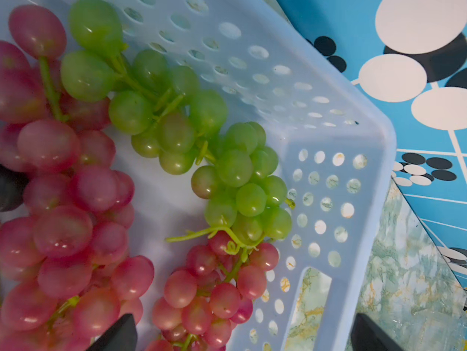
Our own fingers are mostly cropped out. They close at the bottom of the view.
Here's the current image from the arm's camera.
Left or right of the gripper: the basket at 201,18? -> Left, judging by the image.
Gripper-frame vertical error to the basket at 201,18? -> Go 9.8 centimeters up.
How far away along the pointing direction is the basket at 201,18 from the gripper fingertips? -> 5.5 centimeters from the fingertips.
